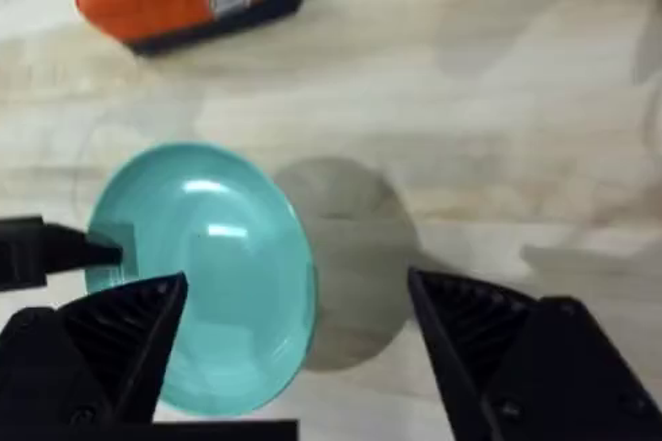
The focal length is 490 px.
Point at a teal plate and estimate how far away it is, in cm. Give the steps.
Location: (196, 215)
Edge pixels: (131, 162), (285, 387)
Size in pixels = √((285 − 131)² + (387 − 162)²) = 273 px
True size ≈ 17.0 cm
Distance = focal length × true size / size in pixels = 490 × 17.0 / 273 = 30.5 cm
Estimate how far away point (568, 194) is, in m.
0.33
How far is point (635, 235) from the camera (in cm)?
30.5
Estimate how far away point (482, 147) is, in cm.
35.5
